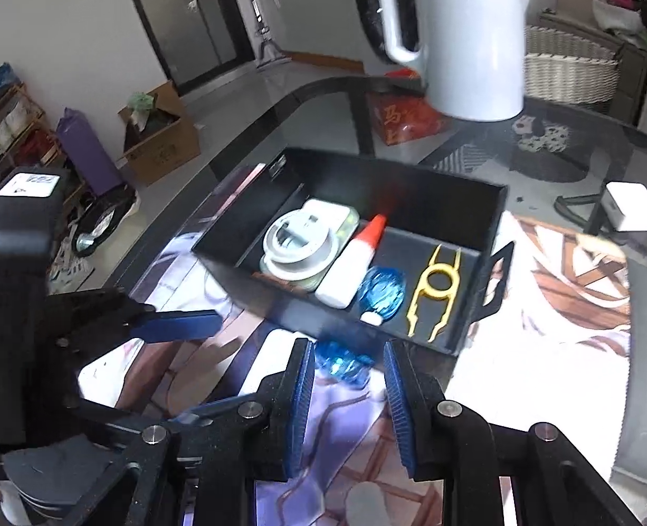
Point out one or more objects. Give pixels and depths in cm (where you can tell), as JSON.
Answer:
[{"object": "small white box", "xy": [630, 207]}, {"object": "white kettle", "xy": [464, 40], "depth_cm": 28.4}, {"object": "printed mat", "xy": [559, 326], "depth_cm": 17.9}, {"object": "white round case", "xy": [304, 240], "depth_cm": 23.4}, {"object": "red cap", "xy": [372, 231], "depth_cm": 24.8}, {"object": "black tray", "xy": [487, 214]}]

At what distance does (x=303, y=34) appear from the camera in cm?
177.9

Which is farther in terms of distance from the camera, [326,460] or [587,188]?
[587,188]

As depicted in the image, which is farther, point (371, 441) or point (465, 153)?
point (465, 153)

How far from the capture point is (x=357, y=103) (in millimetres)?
459

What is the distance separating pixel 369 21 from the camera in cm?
110.1

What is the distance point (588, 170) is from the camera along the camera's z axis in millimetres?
261

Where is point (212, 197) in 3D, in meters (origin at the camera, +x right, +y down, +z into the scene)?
(-0.132, -0.078, 0.365)

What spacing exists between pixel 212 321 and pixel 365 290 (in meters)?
0.106

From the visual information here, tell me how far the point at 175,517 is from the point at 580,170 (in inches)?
16.33

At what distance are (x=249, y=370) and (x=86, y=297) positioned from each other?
12.4 centimetres

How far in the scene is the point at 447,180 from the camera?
0.198 metres

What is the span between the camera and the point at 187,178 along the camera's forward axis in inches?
51.51

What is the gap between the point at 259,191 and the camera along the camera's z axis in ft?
0.802

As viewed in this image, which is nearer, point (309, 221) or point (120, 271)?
point (309, 221)

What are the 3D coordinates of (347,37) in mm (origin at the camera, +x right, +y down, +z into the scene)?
(109, -1265, 1490)

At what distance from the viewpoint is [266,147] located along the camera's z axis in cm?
42.9

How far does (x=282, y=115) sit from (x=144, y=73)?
1392 millimetres
